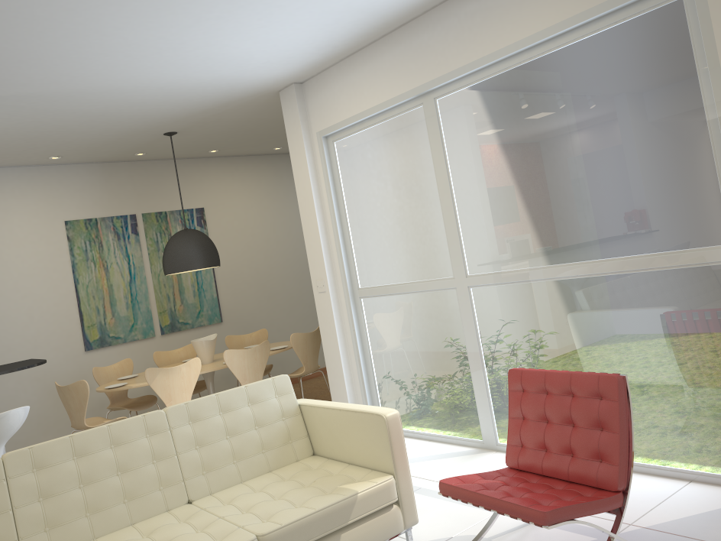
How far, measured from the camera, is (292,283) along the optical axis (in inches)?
373

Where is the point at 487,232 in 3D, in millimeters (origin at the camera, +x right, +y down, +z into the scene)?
(887, -265, 4715)

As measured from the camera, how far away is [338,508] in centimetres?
320

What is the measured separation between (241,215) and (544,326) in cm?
552

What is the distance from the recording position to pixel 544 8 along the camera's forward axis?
401 cm

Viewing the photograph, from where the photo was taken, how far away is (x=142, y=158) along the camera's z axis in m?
8.22

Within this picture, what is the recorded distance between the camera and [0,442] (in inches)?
157

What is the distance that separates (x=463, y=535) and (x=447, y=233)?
7.03 feet

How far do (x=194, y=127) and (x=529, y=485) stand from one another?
527 centimetres

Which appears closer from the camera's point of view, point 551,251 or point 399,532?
point 399,532

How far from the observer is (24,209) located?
745 cm

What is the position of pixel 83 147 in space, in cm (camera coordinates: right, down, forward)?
(-295, -131, 712)

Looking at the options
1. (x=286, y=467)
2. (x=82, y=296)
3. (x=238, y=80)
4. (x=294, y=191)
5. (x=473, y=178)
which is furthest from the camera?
(x=294, y=191)

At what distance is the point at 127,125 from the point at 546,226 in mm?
4251

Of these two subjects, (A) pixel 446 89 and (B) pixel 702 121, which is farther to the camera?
(A) pixel 446 89

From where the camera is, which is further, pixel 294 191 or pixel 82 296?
pixel 294 191

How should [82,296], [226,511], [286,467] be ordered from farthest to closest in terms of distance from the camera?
[82,296] > [286,467] > [226,511]

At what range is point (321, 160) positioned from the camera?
236 inches

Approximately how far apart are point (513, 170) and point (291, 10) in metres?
1.80

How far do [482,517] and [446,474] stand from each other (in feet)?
2.68

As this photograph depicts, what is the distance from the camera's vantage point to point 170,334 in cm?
835

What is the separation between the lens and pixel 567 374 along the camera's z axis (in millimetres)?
3324

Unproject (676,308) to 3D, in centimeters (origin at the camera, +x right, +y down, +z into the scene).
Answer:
(174, 21, 375)
